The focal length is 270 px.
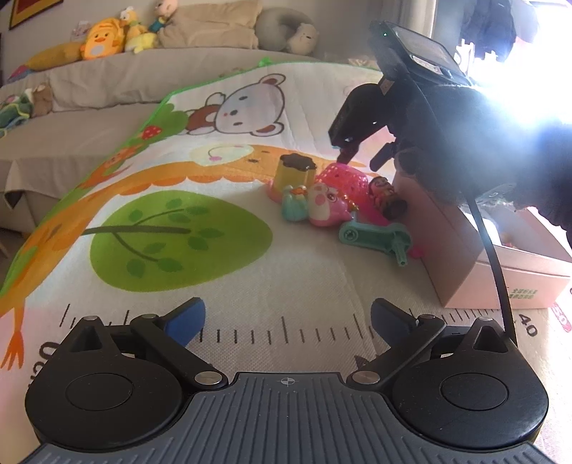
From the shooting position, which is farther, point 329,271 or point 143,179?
point 143,179

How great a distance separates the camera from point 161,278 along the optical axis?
6.75 inches

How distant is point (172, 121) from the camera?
1.972ft

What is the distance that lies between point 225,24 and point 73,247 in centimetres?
123.3

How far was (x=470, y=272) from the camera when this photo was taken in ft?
0.546

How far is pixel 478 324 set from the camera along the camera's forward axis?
78 mm

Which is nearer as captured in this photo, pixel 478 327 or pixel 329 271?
pixel 478 327

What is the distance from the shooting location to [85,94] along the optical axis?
937 mm

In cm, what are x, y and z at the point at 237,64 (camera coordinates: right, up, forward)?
(-21.4, 74.5, 97.9)

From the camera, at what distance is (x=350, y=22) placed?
102.6 centimetres

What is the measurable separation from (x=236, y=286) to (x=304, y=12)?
1.427 m

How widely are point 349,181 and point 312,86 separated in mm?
391

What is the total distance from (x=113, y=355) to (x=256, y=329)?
102mm

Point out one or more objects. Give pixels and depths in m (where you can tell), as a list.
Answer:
- dark doll [386, 196]: 0.289 m
- pink cardboard box [465, 250]: 0.176 m
- grey sofa [107, 82]: 0.936 m
- teal pumpkin [295, 203]: 0.243 m
- pink mesh basket [345, 178]
- cartoon play mat [172, 186]: 0.275 m

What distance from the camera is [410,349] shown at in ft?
0.238

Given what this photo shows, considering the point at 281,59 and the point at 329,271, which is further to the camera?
the point at 281,59

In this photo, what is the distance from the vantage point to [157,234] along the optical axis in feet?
0.684

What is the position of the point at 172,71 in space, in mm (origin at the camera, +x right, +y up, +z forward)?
(-512, 738, 959)
